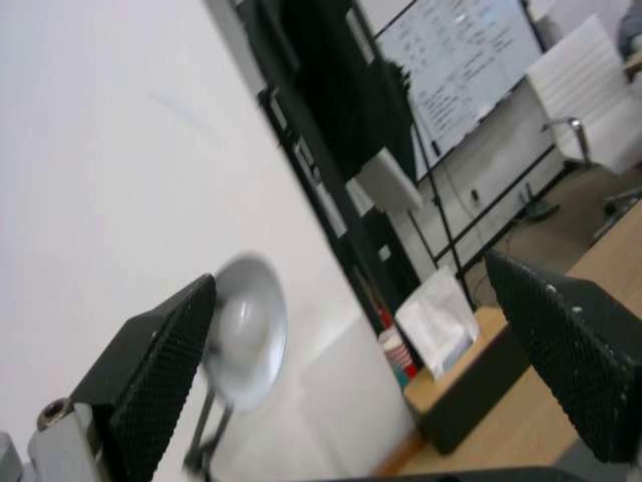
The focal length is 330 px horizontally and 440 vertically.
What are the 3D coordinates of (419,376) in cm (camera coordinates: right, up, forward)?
(20.0, -20.1, 65.1)

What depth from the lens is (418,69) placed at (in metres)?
2.536

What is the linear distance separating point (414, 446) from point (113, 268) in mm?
626

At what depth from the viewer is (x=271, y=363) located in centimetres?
39.8

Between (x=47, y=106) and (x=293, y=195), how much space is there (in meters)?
0.463

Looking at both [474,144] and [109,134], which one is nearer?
[109,134]

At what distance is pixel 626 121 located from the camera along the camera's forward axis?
167.1 centimetres

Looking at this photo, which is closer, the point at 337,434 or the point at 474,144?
the point at 337,434

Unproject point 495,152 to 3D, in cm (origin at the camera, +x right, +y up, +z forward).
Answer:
(153.4, 58.8, 282.2)

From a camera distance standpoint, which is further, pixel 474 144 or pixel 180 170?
pixel 474 144

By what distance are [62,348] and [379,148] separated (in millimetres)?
953

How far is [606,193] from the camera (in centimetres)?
219.8

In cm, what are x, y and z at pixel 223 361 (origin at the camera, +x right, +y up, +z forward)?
(-11.4, -10.5, 38.4)

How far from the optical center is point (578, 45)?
1799 millimetres

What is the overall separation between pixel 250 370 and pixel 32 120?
559 millimetres

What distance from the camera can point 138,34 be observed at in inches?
23.96

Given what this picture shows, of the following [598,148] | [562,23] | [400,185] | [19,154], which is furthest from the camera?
[562,23]

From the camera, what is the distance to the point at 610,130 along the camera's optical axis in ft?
5.549

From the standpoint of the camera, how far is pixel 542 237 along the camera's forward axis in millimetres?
2383

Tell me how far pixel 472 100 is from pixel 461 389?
8.139 feet

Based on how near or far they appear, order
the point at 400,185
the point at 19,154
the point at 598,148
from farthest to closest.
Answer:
the point at 598,148 → the point at 400,185 → the point at 19,154

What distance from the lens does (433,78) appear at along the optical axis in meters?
2.552

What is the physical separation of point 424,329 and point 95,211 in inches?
25.32
